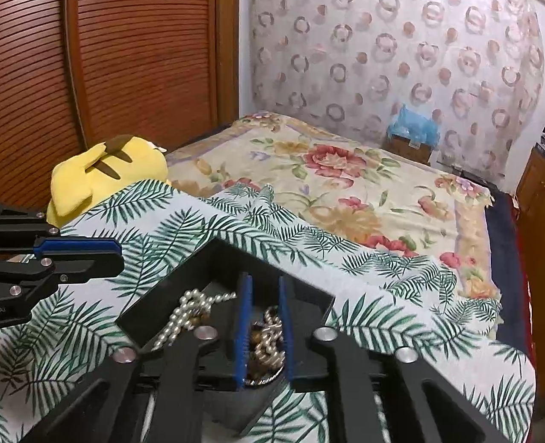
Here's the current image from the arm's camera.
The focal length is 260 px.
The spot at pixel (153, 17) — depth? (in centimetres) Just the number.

71.2

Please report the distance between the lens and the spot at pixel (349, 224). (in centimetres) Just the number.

77.9

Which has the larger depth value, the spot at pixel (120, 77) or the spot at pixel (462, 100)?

spot at pixel (462, 100)

